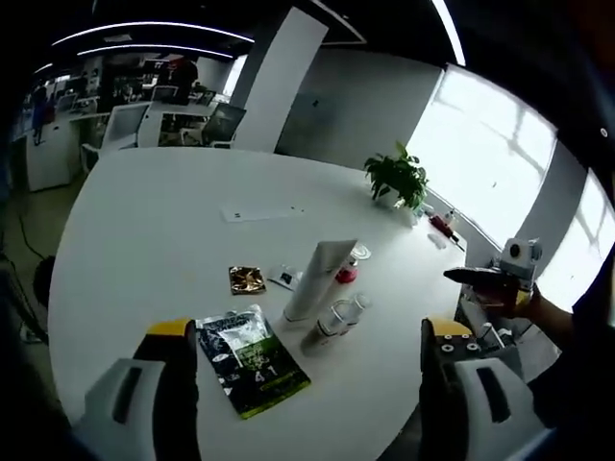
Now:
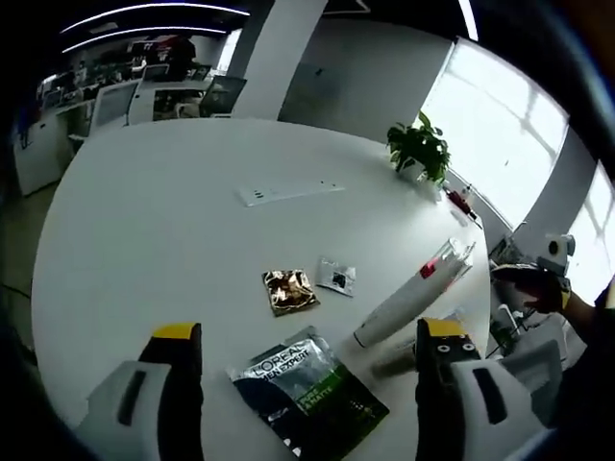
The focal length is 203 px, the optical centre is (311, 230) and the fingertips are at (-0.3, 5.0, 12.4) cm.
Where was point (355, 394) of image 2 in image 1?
[281, 358]
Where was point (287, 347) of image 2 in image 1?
[236, 314]
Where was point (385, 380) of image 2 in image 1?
[311, 357]
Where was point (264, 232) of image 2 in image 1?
[237, 242]
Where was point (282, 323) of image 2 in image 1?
[237, 299]
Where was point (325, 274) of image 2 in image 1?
[276, 273]
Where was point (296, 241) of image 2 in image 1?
[259, 249]
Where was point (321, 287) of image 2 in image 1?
[271, 281]
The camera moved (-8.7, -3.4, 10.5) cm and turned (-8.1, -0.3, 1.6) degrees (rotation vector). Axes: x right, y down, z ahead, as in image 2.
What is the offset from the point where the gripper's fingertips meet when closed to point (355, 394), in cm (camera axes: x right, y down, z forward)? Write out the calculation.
Match in image 1: (281, 358)
Lens distortion: too large to triangulate
Depth ≈ 16.9 cm
Right of the camera ≈ 4.9 cm
Down from the camera ≈ 18.5 cm
Offset = (right, down, depth) - fingertips = (4.9, 18.5, 16.9) - (-0.3, 5.0, 12.4) = (5.2, 13.5, 4.5) cm
Between the fingers? no
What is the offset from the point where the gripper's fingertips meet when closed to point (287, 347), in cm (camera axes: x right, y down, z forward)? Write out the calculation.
Match in image 1: (236, 314)
Lens distortion: large, but it has little effect on this depth
Without the rotation = (236, 314) rotated by (8.1, 0.3, -1.6) degrees = (243, 284)
Parallax in y = 284 - 347 = -63 px
Pixels from centre = 284 - 230 = 54 px
Depth = (focal length × move down - pixels from centre × move ahead) / parallax = (203 × (-3.4) - 54 × 10.5) / (-63) = (-690.2 - 567) / (-63) = -1257.2 / (-63) = 20.0 cm
Right of the camera ≈ -2.7 cm
Down from the camera ≈ 13.1 cm
Offset = (right, down, depth) - fingertips = (-2.7, 13.1, 20.0) - (-0.3, 5.0, 12.4) = (-2.4, 8.1, 7.6) cm
Between the fingers? no
